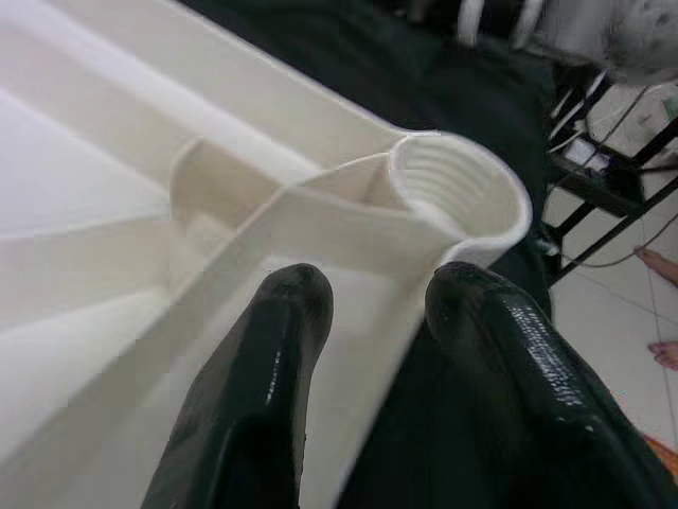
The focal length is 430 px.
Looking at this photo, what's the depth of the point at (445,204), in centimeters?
16.4 cm from the camera.
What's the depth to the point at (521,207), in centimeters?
15.0 cm or so.
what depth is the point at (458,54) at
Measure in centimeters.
27.7 cm, roughly.
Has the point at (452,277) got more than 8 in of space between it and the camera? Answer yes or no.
no
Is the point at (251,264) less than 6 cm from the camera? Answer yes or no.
no
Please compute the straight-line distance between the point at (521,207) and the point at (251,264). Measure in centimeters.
approx 9.4 cm
